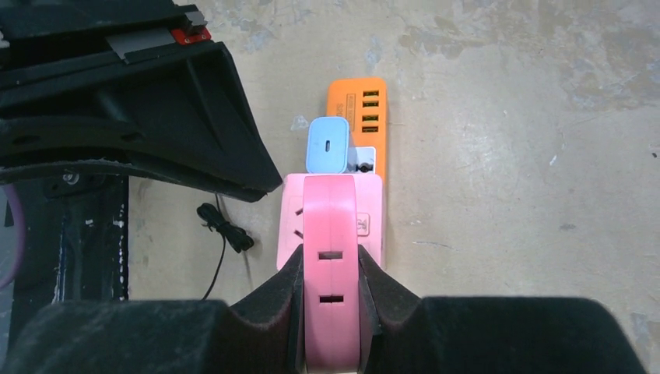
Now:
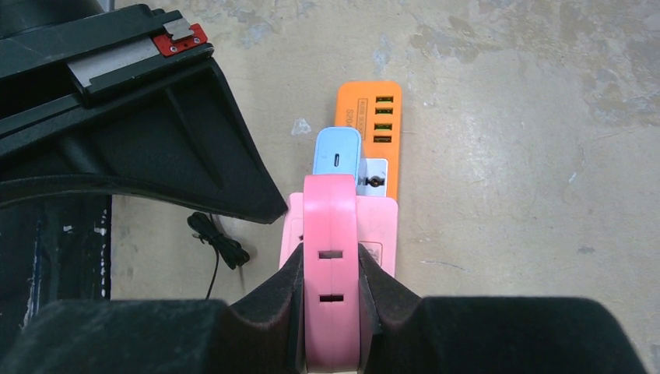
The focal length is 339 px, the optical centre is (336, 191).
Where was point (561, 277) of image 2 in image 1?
[544, 253]
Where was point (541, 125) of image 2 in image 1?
[522, 112]
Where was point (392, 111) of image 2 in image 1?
[378, 103]
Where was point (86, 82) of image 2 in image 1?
moved
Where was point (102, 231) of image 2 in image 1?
[120, 224]
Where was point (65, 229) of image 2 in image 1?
[87, 223]
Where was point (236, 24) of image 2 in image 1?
[239, 32]
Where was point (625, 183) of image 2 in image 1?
[603, 163]
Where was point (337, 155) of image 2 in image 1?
[328, 141]
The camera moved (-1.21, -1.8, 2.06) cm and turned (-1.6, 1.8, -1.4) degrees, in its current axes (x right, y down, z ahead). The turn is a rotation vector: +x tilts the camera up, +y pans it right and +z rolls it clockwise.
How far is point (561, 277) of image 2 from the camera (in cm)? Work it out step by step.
In image 1: (544, 253)
Lens distortion: small
Corrected for the turn = (544, 253) rotated by (1.6, -1.8, 1.4) degrees = (527, 247)
Disparity in x = 527 - 561 = -34 px
Pixels from centre = 527 - 336 = 191 px
Depth = (focal length × move right - pixels from centre × move ahead) / disparity = (339 × (-1.21) - 191 × 2.06) / (-34) = (-410.19 - 393.46) / (-34) = -803.65 / (-34) = 23.6 cm
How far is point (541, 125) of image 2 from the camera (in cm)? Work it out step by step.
In image 1: (522, 112)
Lens distortion: small
Corrected for the turn = (522, 112) rotated by (1.6, -1.8, 1.4) degrees = (512, 108)
Disparity in x = 512 - 541 = -29 px
Pixels from centre = 512 - 336 = 176 px
Depth = (focal length × move right - pixels from centre × move ahead) / disparity = (339 × (-1.21) - 176 × 2.06) / (-29) = (-410.19 - 362.56) / (-29) = -772.75 / (-29) = 26.6 cm
